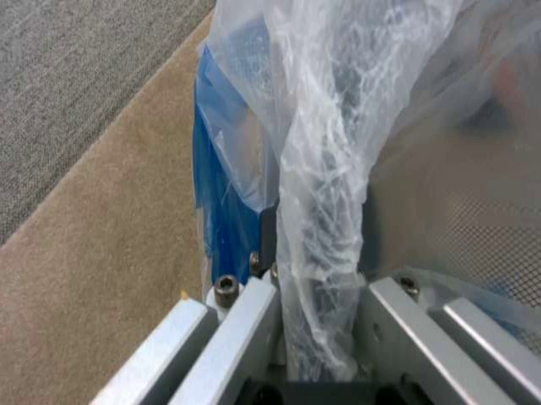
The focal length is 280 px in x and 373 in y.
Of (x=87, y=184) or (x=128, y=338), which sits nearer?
(x=128, y=338)

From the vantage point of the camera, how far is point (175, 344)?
7.2cm

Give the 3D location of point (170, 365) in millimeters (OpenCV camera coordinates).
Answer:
(-24, 30, 68)

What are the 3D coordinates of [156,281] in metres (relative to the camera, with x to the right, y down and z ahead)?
(-0.151, 0.077, 0.369)

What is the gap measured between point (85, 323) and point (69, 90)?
0.991 ft

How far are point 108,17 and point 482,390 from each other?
65.6 cm

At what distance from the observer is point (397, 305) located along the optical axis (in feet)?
0.27

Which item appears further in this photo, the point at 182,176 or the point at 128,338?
the point at 182,176

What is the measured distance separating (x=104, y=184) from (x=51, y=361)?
0.18 metres

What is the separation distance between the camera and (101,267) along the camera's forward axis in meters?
0.37

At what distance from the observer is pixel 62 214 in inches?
15.30

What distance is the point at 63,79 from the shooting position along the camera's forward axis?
46.7 cm

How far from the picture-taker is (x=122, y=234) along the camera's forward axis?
38.6 cm

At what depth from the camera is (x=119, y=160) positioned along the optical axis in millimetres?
422

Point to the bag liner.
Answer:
(320, 237)

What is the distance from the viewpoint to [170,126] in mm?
448

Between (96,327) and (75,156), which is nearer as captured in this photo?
(96,327)

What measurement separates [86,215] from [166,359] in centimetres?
40.0
